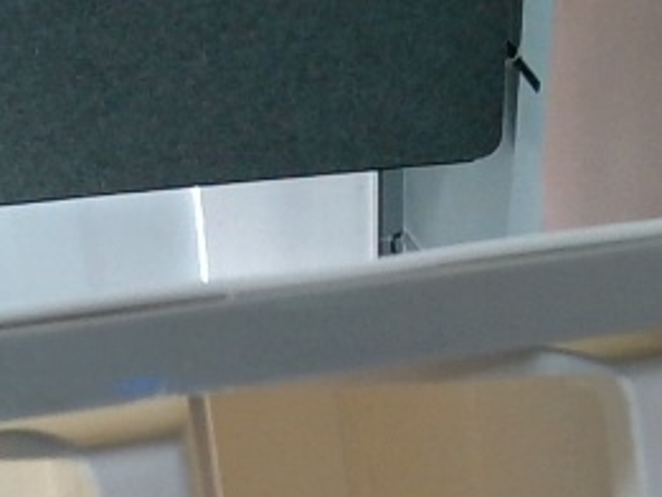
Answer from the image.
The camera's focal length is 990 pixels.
Length of the straight line joining the spot at x=437, y=292 and the spot at x=592, y=470?
a: 5.0 centimeters
b: 2.4 centimeters
c: 3.4 centimeters
a
Is the spot at x=536, y=315 nearer to the point the photo was taken from than the spot at x=592, y=470?
a: Yes
b: No
a
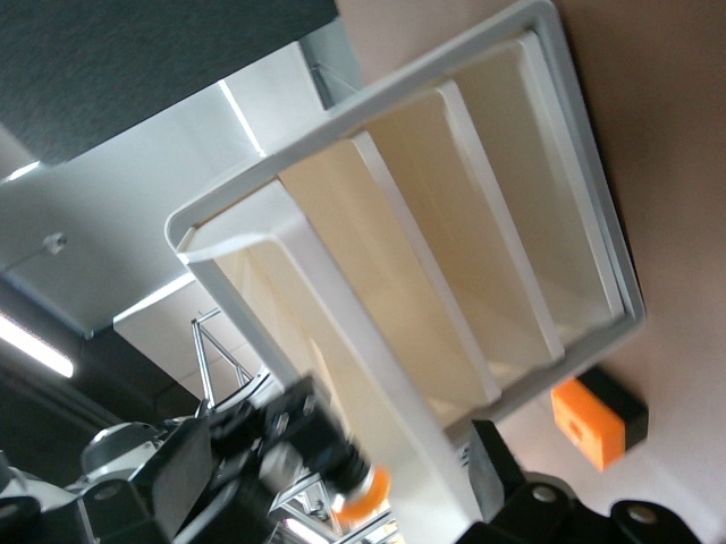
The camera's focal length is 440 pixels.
Length of the straight line joining the spot at x=563, y=236 and the spot at x=362, y=124?
a: 7.7 centimeters
b: 12.8 centimeters
c: 35.9 centimeters
d: 21.5 centimeters
d
Is the spot at x=362, y=124 nearer to the point the photo was taken from than the spot at x=272, y=315?
a: Yes
b: No
a
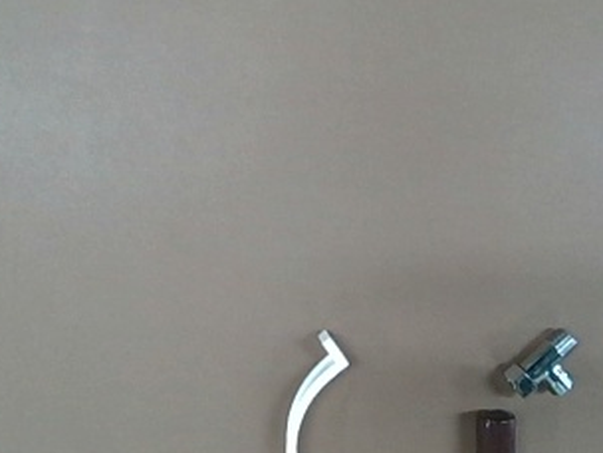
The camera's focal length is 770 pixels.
Length of the straight line joining the spot at x=367, y=2 and the spot at x=165, y=74?
a: 15.9 centimeters
b: 25.0 centimeters
a
